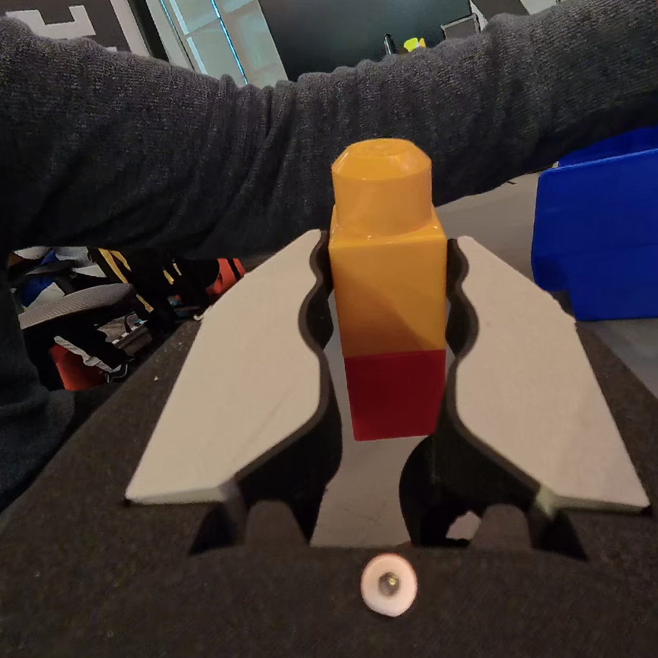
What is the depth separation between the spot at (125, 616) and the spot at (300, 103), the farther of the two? 24.6 cm.
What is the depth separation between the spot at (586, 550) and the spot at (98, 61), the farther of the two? 22.3 cm.
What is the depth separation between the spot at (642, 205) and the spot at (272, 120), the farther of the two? 10.7 cm.
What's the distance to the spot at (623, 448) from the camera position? 6.6 cm.
